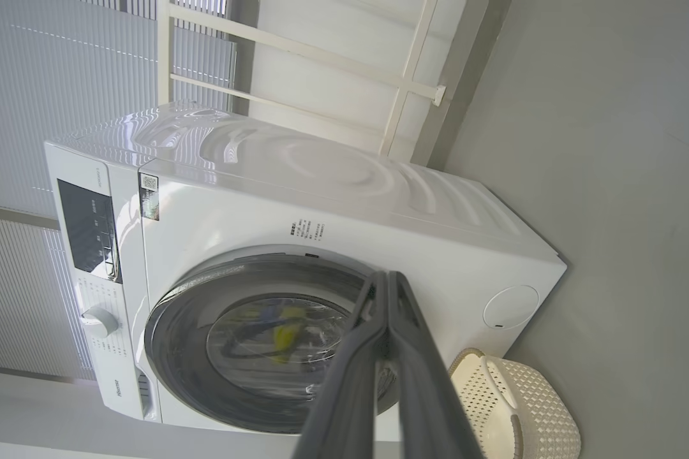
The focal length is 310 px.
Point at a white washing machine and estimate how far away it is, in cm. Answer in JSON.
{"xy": [237, 218], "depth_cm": 42.5}
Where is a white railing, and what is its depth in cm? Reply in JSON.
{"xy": [381, 77], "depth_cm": 103.5}
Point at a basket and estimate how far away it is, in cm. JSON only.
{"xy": [523, 424], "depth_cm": 42.1}
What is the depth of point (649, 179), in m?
0.44
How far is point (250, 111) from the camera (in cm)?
105.2
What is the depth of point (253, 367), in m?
0.62
